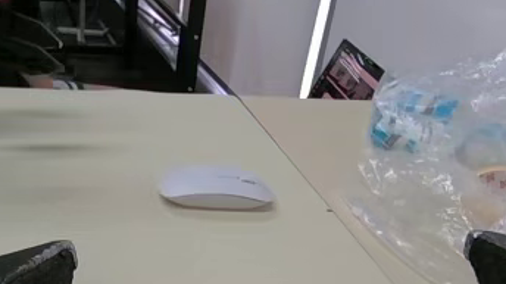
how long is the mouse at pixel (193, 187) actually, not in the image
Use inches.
4.4in

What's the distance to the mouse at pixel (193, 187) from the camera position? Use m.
0.551m

